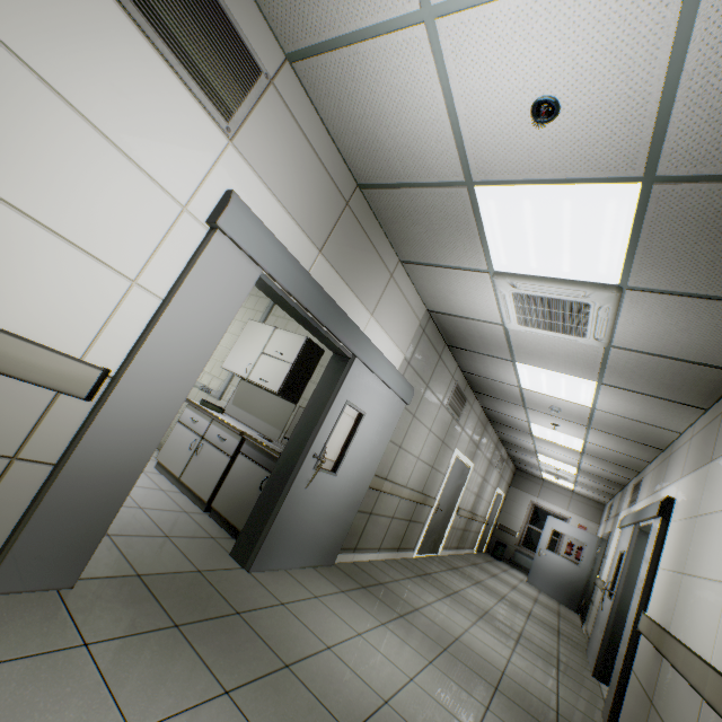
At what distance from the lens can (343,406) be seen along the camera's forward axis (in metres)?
3.59

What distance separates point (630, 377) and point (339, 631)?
3.80m

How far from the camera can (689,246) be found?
218 centimetres

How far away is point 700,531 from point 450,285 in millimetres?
2983

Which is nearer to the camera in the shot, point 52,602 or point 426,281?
point 52,602

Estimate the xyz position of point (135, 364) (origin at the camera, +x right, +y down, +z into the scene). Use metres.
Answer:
(-1.21, 0.02, 1.95)

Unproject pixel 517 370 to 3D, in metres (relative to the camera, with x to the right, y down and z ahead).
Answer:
(2.24, 0.14, 5.16)

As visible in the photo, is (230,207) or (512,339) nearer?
(230,207)

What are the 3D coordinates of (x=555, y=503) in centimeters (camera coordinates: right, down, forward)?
(713, 523, 1322)

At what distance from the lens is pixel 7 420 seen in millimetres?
1649

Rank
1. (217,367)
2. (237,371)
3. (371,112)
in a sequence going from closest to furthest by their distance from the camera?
(371,112) → (237,371) → (217,367)

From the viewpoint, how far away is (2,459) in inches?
65.8

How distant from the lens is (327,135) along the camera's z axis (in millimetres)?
2686

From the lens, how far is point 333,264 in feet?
10.1

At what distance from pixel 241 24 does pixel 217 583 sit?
12.0 feet

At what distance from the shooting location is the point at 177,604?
2.28 m

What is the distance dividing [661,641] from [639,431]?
10.00 feet

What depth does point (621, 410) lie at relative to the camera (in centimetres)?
476

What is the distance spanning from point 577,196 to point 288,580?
3806mm

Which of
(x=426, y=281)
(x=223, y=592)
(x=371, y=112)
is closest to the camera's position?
(x=371, y=112)

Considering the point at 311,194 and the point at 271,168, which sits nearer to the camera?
the point at 271,168

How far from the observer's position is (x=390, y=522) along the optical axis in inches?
219

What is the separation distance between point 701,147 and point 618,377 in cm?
289
